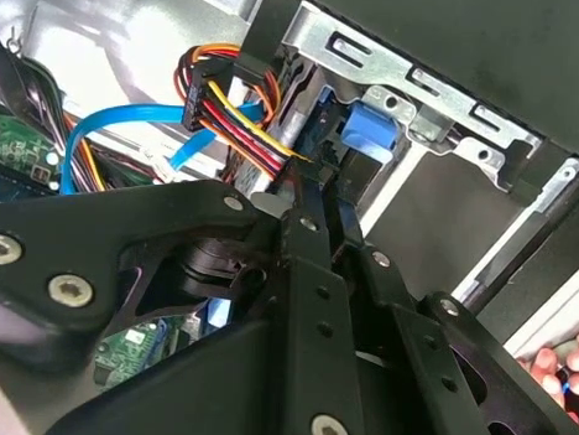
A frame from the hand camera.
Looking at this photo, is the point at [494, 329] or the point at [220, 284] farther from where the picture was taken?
the point at [494, 329]

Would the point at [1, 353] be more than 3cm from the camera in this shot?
yes

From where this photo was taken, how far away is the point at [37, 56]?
29.2cm

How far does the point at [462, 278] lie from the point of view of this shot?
17.9cm

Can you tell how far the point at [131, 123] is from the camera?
31.4cm

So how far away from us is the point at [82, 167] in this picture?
25.2cm

